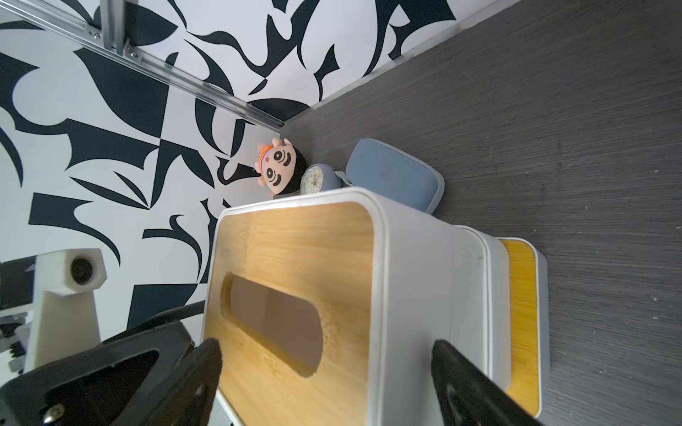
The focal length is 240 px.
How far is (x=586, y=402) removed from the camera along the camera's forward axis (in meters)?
0.218

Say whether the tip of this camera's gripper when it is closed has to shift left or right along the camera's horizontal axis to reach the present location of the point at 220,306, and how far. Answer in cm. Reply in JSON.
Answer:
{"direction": "left", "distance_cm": 8.2}

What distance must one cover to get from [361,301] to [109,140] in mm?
656

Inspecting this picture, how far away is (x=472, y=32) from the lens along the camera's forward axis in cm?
34.4

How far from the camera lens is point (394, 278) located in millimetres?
82

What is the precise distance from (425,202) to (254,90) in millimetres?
512

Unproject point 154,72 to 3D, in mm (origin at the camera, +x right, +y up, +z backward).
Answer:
(-391, 300, -537)

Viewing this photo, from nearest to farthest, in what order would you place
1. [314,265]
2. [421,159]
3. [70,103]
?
[314,265]
[421,159]
[70,103]

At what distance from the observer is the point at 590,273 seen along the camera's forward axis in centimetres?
22.7

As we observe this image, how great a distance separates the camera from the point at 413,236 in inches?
3.65

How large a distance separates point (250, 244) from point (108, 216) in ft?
1.764

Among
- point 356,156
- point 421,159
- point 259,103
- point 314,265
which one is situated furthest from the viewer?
point 259,103

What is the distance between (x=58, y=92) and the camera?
456mm

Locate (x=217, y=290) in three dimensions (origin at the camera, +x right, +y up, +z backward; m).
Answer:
(-0.088, -0.056, -0.189)

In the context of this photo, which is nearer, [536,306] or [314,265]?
[314,265]

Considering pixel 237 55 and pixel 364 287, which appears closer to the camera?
pixel 364 287

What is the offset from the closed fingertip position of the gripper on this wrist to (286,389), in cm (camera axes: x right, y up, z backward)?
(-2.0, -2.4, -1.4)

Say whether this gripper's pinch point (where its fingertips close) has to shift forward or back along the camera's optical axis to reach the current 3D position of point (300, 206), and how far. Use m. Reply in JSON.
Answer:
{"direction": "forward", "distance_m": 0.025}

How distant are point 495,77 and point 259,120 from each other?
581mm

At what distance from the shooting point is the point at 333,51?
0.457 meters

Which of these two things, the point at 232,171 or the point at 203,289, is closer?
the point at 203,289

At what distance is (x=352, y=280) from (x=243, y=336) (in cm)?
9.9

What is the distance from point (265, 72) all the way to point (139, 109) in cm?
29.2

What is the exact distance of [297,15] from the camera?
397mm

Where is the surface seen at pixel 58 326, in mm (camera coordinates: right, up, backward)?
(-185, -71, -163)

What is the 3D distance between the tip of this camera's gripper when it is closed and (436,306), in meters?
0.048

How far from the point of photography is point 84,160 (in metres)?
0.478
